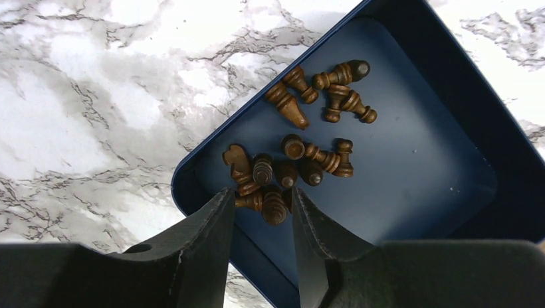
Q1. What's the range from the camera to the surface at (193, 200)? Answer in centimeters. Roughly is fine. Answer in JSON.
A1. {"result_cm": 19}

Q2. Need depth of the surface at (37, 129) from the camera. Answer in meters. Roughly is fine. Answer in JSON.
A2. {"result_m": 0.22}

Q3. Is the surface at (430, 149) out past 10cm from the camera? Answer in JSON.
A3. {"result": true}

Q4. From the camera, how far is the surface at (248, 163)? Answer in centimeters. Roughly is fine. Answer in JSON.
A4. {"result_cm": 21}

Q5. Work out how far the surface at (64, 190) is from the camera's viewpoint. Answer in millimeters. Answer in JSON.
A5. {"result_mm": 231}

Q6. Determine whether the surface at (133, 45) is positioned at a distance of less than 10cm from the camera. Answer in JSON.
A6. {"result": false}

